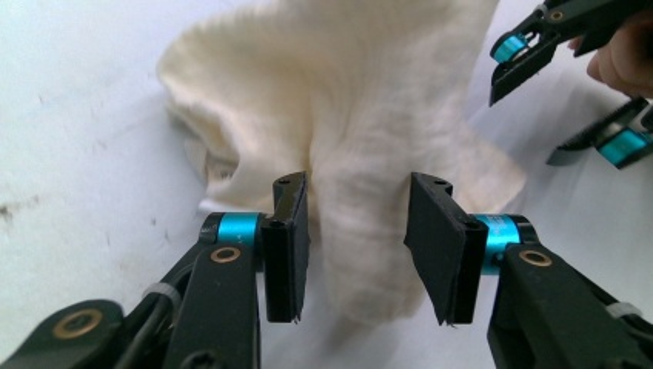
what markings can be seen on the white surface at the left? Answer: it has a few dark smudges and specks.
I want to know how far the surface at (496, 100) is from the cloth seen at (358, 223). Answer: About 0.122m.
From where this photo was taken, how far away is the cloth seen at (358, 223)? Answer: 0.113m from the camera.
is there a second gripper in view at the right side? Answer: yes, another black and blue gripper shows at the upper right.
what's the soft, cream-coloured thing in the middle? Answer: a piece of cloth
